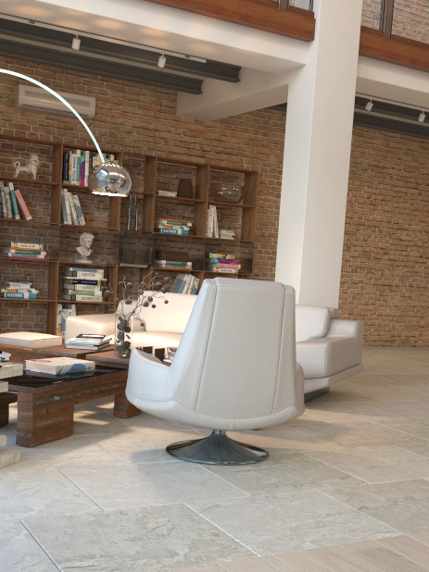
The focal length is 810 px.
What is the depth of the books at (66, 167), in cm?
879.5
